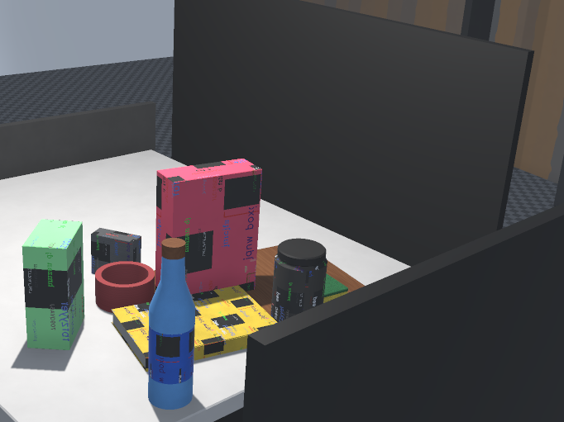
How far is the jar seen at (x=298, y=277) to the box seen at (x=211, y=221)?
A) 0.08 meters
B) 0.18 meters
C) 0.39 meters
D) 0.82 meters
Answer: B)
I need to know: is the jar seen at (x=298, y=277) nearer the camera than the spot at (x=171, y=297) is?
A) Yes
B) No
Answer: B)
Is the spot at (x=548, y=273) further back in the scene than the spot at (x=458, y=267)?
A) Yes
B) No
Answer: A)
